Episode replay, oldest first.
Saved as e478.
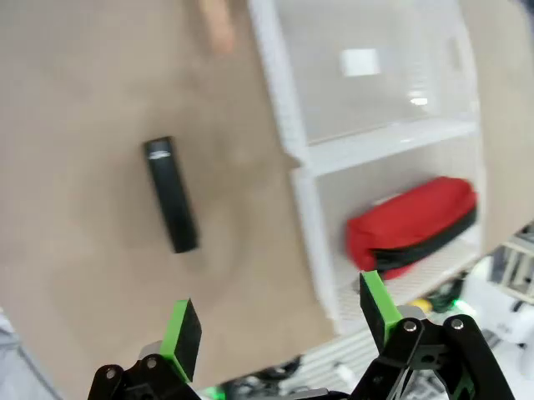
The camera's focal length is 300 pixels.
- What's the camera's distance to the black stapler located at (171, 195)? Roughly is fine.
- 279 mm or so.
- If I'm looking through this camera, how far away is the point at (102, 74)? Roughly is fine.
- I'd estimate 267 mm.
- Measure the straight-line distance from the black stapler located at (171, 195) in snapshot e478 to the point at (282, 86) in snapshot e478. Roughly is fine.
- They're about 145 mm apart.
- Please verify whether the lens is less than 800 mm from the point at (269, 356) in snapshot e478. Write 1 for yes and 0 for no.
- 1
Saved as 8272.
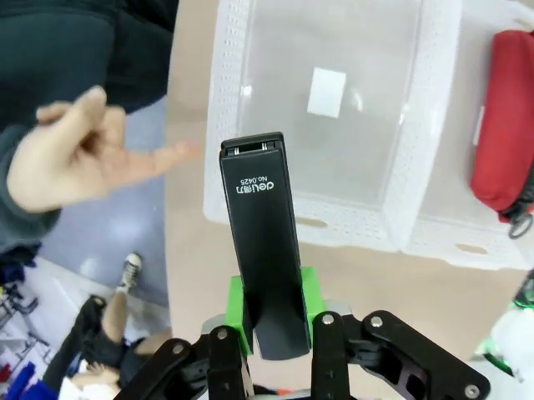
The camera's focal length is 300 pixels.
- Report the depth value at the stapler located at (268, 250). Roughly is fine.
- I'd say 131 mm.
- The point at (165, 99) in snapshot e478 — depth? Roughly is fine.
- Looks like 297 mm.
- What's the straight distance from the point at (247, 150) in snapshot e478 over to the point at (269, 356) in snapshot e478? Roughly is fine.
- About 307 mm.
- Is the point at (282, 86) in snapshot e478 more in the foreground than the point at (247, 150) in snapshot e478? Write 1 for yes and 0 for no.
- 1
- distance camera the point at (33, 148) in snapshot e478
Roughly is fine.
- Estimated at 260 mm.
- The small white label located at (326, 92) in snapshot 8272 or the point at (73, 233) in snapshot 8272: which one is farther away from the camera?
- The point at (73, 233) in snapshot 8272 is further.
